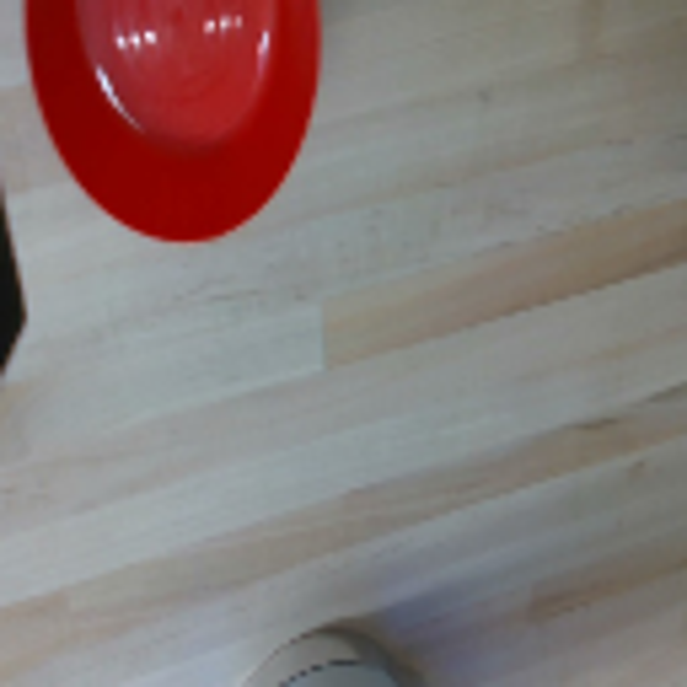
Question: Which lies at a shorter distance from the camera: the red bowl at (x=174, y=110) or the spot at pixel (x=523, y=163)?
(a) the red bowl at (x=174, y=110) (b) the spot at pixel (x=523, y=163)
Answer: a

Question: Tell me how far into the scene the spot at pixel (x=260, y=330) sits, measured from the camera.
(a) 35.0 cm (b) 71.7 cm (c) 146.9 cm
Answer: a

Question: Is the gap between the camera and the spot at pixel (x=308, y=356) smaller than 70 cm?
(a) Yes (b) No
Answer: a

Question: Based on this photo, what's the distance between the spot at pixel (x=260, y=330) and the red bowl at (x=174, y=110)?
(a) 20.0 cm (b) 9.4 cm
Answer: b

